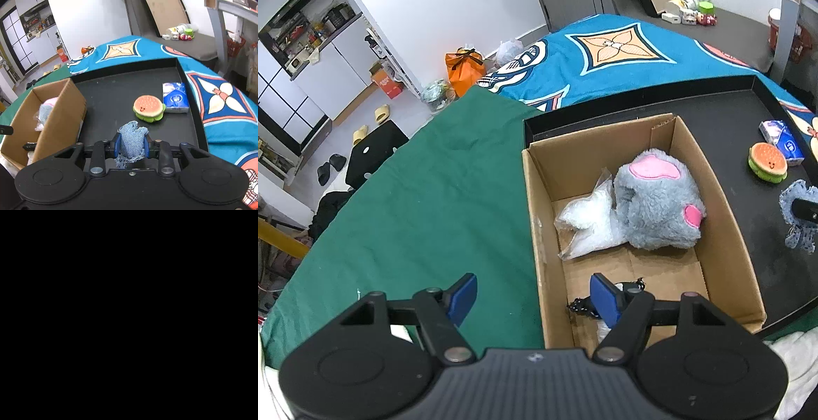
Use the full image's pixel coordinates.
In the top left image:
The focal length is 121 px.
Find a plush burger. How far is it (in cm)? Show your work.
Location: (148, 108)
Endpoints: (133, 104), (163, 113)
Size in the image = √((163 - 133)² + (113 - 104)²) = 31 px
Physical size ≈ 6.1 cm
Depth = focal length × physical size / size in the image = 121 × 6.1 / 31 = 23.8 cm
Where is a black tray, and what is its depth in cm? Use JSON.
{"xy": [112, 97], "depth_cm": 30.3}
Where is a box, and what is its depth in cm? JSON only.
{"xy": [53, 119], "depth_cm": 16.5}
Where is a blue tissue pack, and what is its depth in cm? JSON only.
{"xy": [175, 97], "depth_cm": 23.4}
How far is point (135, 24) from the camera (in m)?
1.34
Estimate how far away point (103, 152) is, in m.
0.08
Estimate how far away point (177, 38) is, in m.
0.57
